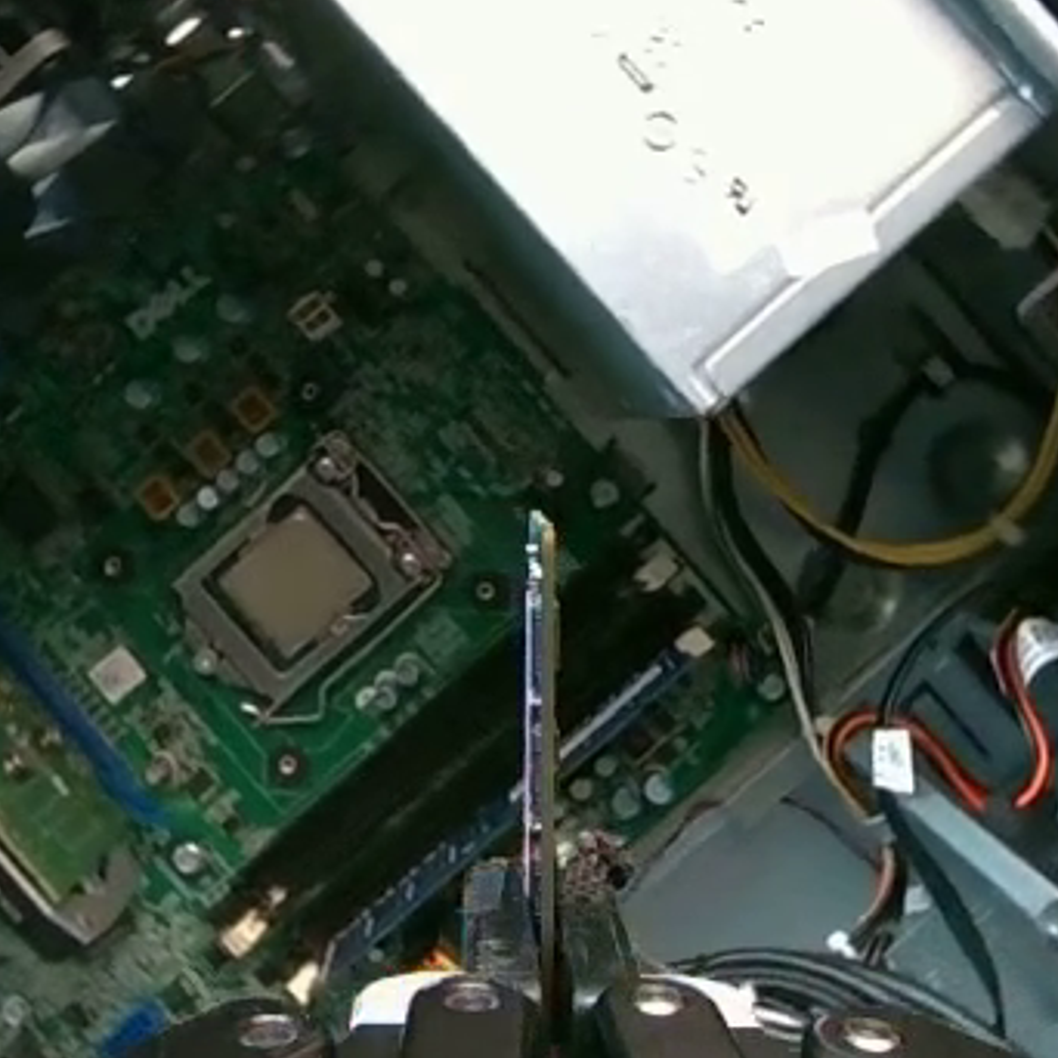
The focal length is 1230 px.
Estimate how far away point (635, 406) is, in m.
0.29
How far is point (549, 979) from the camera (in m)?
0.13
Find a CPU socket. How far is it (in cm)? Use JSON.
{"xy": [332, 558], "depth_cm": 34.2}
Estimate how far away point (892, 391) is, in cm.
35.7
